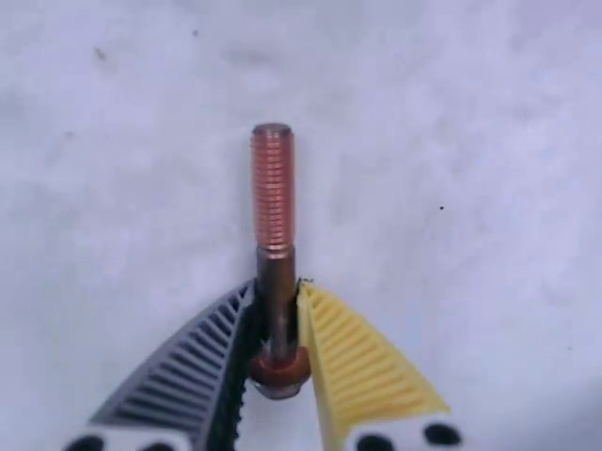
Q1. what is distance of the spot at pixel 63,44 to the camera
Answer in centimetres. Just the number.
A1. 9.1

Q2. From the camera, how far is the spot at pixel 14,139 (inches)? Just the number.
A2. 3.8

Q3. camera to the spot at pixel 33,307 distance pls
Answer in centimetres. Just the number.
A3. 11.2

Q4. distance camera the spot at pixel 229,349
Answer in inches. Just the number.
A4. 3.8

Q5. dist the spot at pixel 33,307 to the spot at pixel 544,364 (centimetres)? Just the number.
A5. 17.8

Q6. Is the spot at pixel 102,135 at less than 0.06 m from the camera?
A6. No

